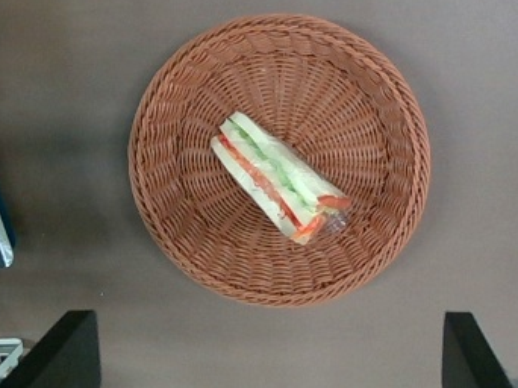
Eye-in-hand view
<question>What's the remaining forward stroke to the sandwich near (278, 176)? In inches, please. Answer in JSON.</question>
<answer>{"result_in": 14.3}</answer>
